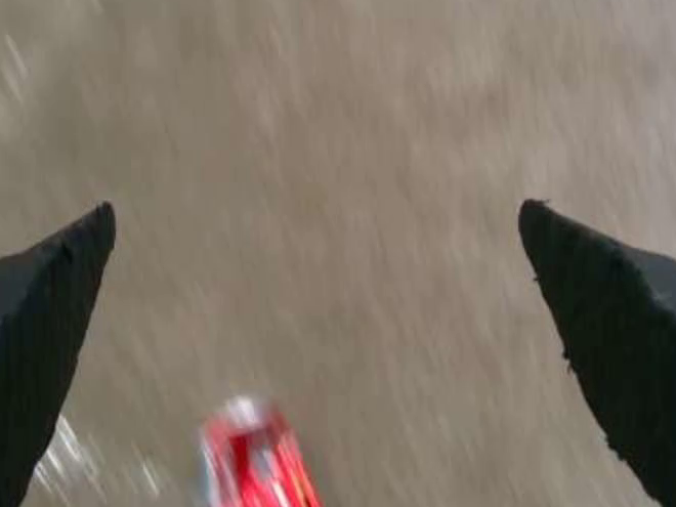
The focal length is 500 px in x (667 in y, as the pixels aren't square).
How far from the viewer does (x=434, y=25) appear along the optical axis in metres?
0.547

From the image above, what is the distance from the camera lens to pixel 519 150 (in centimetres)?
47.9

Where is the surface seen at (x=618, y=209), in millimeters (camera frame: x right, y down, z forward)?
(240, -30, 458)

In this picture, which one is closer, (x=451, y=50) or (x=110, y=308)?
(x=110, y=308)

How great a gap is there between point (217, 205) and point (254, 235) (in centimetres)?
4.0

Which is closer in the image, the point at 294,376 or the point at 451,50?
the point at 294,376

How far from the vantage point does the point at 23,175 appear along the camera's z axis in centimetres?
42.0

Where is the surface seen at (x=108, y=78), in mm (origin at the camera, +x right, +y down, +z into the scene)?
(-234, -134, 478)

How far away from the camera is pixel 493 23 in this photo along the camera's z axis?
0.555 meters

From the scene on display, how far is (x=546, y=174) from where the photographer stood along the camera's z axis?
0.469 m

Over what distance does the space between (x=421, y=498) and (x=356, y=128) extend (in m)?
0.251

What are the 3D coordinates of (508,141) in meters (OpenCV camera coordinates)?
(0.158, -0.079, 0.483)

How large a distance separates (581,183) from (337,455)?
11.39 inches

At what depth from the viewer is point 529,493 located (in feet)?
1.151

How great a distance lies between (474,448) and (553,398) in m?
0.068

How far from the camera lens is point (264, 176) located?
1.452ft

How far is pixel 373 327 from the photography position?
0.390m

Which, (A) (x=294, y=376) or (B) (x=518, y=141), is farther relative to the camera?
(B) (x=518, y=141)

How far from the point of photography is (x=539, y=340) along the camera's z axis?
0.398 m

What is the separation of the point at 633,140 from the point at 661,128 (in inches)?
1.33

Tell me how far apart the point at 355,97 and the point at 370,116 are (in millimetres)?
22
